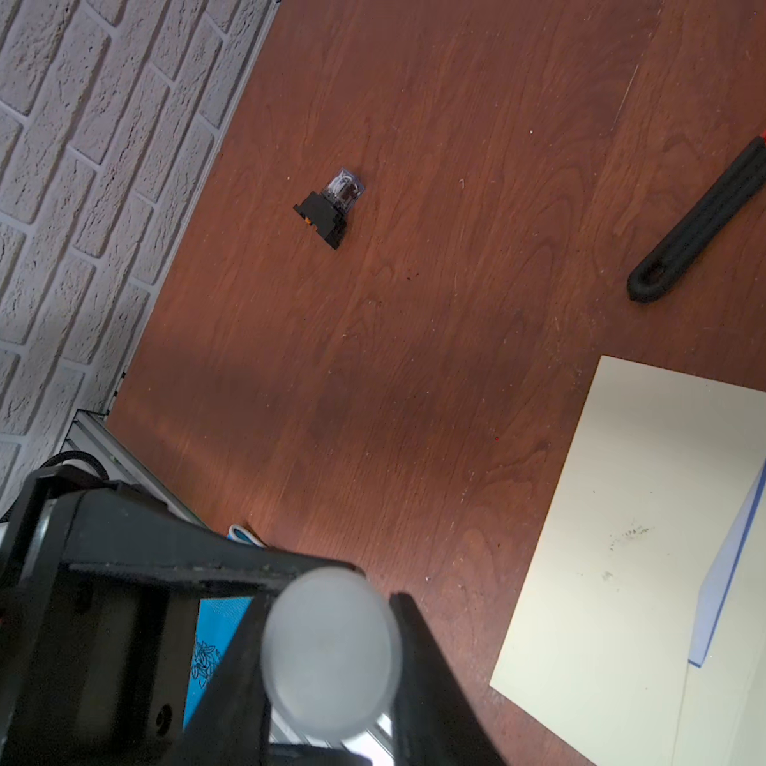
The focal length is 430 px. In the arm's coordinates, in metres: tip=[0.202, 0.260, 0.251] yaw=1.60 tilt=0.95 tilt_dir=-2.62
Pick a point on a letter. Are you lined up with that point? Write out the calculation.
Letter: pixel (731, 563)
Spot straight below the gripper: (527, 557)
Error right in the image ≈ 0.104 m
Error up in the image ≈ 0.000 m
Image right, in the arm's axes = (cos(yaw), sin(yaw)) = (cos(1.60), sin(1.60)) = (-0.029, 1.000)
Image up, in the arm's axes = (-sin(yaw), cos(yaw)) = (-1.000, -0.029)
Move = error right × image right + error up × image up = 0.104 × (-0.029, 1.000) + 0.000 × (-1.000, -0.029) = (-0.003, 0.104) m
New position = tip + move = (0.202, 0.260) + (-0.003, 0.104) = (0.199, 0.364) m
Distance to move = √((-0.003)² + 0.104²) = 0.104 m
Lined up (within 0.02 m)? 0.104 ≥ 0.02, so no
